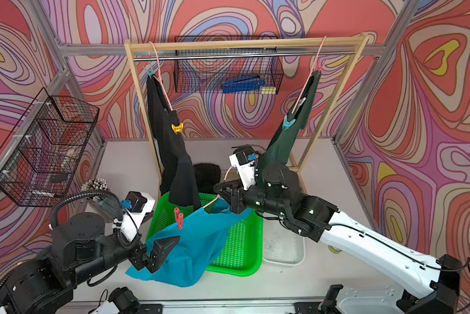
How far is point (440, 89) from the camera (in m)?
0.711
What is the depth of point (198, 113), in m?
1.166
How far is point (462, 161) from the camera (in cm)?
64.9
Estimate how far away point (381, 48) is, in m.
0.908
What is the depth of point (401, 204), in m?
0.859
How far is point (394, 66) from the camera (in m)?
0.901
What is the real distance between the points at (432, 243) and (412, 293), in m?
0.449
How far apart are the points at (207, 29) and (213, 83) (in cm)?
21.7
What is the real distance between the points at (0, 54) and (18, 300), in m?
0.647
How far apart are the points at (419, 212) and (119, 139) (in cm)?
124.6
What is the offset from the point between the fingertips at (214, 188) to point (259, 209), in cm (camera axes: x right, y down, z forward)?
10.2, 4.0, -9.3
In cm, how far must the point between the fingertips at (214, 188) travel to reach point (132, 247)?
27.6
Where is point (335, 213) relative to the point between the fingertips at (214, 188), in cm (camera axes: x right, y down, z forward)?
24.0, 3.3, -17.3
